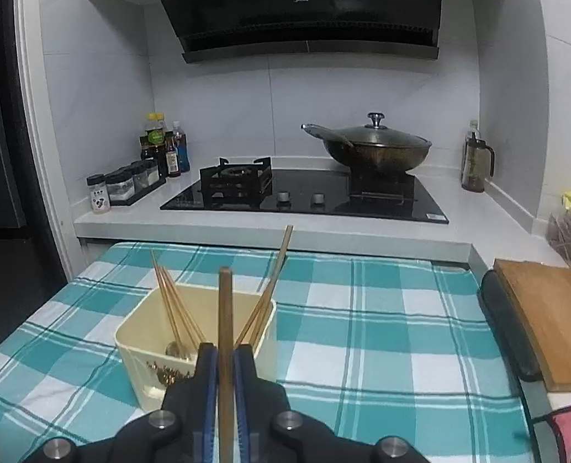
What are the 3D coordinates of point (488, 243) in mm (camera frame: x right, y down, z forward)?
(467, 15, 672)

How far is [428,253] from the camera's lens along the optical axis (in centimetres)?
69.7

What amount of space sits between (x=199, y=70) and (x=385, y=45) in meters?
0.69

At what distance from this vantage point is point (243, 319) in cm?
40.3

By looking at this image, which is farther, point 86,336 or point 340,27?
point 340,27

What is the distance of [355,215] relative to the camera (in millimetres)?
804

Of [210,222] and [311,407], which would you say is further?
[210,222]

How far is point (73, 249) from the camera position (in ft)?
2.75

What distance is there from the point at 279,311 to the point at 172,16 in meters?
1.00

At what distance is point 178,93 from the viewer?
4.018 feet

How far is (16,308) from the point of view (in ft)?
3.26

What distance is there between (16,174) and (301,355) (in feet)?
2.87

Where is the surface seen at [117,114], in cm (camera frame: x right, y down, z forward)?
(-55.4, -41.9, 101.3)

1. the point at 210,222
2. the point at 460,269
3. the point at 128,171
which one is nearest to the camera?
the point at 460,269

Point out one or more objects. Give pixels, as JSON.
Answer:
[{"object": "wooden chopstick", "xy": [225, 322]}]

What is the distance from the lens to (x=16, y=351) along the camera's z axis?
0.42 meters

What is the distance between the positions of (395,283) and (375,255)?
0.324 feet

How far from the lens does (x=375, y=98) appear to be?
112.9 cm
